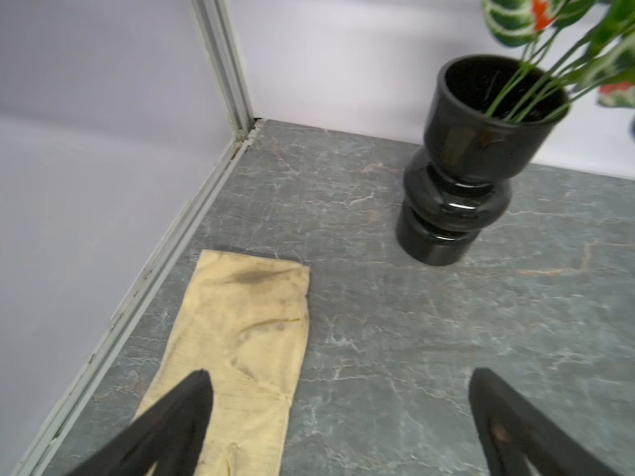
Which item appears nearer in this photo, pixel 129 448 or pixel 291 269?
pixel 129 448

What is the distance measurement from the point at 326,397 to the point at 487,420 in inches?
7.58

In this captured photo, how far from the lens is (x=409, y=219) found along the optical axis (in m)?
0.292

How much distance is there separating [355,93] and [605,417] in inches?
18.58

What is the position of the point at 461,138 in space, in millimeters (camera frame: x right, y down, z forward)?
(107, -69, 190)

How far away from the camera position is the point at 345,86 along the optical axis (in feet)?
1.417

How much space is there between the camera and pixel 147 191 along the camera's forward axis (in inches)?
14.29

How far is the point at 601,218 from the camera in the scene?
0.332m

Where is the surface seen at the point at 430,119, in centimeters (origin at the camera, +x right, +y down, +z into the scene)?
(9.3, -9.1, 21.2)

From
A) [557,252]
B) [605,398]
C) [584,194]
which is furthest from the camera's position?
[584,194]

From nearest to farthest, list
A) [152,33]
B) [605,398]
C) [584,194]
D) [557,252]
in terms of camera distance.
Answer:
[605,398]
[557,252]
[152,33]
[584,194]

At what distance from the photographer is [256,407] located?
0.243 metres

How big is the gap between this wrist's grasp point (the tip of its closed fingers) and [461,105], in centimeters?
18.5

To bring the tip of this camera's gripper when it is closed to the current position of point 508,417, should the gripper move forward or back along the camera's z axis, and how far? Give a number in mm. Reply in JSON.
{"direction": "back", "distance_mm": 23}

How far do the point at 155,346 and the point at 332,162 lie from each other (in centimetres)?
31.4

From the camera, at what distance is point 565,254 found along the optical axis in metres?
0.308

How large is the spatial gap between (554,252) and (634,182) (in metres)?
0.206

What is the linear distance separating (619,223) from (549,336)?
208mm

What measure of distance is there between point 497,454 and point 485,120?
175mm

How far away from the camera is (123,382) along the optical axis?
0.881 ft

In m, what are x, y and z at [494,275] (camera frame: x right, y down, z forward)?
(0.208, 0.041, 0.300)

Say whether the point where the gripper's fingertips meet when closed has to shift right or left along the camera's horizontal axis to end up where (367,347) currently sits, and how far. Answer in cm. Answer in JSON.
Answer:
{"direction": "right", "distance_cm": 4.5}

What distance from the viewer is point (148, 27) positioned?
32.5cm

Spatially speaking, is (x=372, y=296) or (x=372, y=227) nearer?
(x=372, y=296)

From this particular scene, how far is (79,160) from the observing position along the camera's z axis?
287mm

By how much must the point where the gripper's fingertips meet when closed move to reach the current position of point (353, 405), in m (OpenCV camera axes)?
(0.026, 0.094, 0.149)
